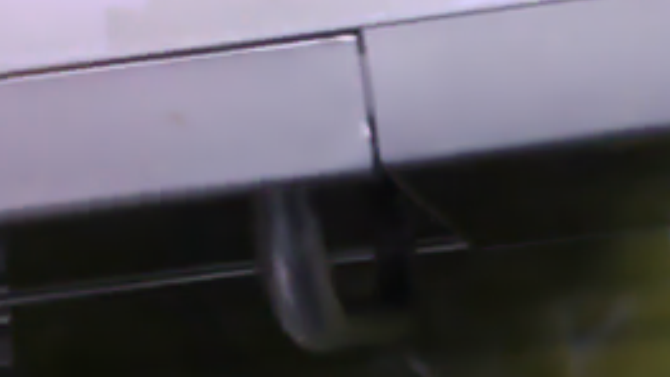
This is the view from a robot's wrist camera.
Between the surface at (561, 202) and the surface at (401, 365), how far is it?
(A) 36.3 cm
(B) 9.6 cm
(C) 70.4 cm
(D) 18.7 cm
D
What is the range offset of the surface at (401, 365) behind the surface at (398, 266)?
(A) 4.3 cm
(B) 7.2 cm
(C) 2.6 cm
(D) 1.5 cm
B
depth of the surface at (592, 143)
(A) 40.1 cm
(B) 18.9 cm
B
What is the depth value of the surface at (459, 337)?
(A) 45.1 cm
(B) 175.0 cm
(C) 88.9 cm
A
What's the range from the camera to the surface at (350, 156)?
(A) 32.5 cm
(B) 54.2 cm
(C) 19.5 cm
C
